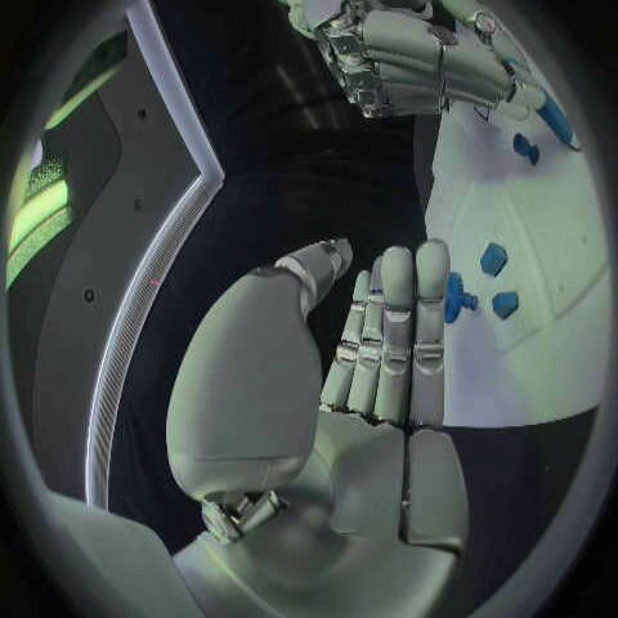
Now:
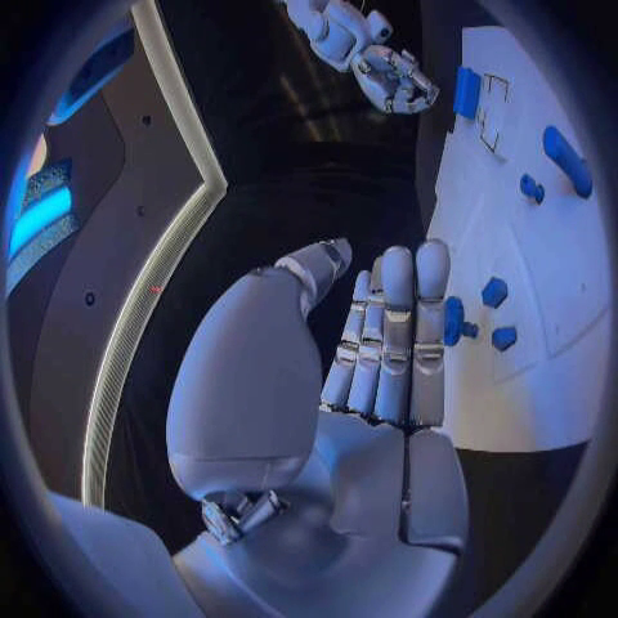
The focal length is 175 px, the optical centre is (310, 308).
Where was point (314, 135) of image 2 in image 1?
[311, 123]
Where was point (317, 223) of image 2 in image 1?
[315, 210]
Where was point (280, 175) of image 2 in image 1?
[277, 164]
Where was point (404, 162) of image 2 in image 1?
[403, 149]
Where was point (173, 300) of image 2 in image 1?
[172, 292]
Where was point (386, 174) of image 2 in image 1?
[385, 161]
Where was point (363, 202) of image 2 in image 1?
[362, 189]
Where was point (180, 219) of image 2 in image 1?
[178, 212]
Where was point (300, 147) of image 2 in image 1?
[297, 135]
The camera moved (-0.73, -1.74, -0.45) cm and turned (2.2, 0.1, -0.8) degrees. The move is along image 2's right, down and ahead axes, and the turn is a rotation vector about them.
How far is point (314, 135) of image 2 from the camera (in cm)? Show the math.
Match in image 1: (311, 123)
Lens distortion: small
Corrected for the turn = (311, 123) rotated by (-2.2, -0.1, 0.8) degrees = (313, 137)
Parallax in y = 137 - 135 = 2 px, too small to triangulate
Estimated depth ≈ 92.0 cm
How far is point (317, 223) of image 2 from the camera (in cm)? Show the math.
Match in image 1: (315, 210)
Lens distortion: too large to triangulate
Estimated depth ≈ 88.2 cm
